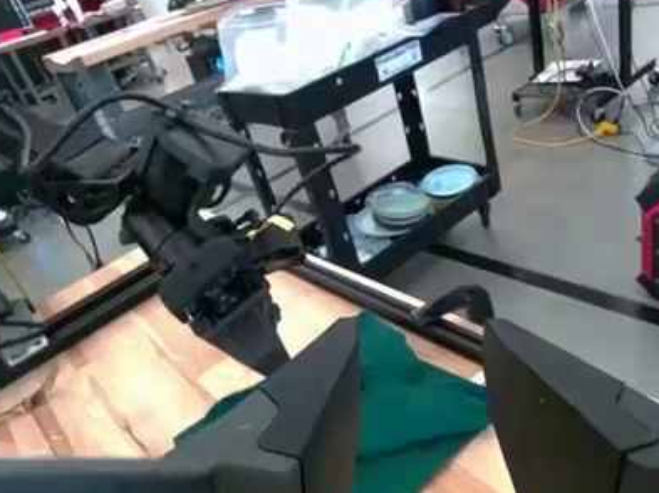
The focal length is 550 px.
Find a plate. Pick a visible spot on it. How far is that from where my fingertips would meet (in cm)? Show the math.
Where the fingertips would meet: pixel (428, 343), depth ≈ 10.9 cm
Plate: pixel (448, 181), depth ≈ 212.0 cm
Ahead = object depth - fingertip depth = 212.0 - 10.9 = 201.1 cm
Right of the fingertips ≈ 27.5 cm
Down from the fingertips ≈ -28.4 cm
Straight-line distance = sqrt(ahead^2 + right^2 + down^2) = sqrt(201.1^2 + 27.5^2 + (-28.4)^2) = 204.9 cm
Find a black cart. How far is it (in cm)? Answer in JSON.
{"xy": [290, 109], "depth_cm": 149.4}
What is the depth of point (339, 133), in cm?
350.8
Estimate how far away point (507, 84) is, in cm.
368.9
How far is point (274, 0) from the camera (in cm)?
161.8
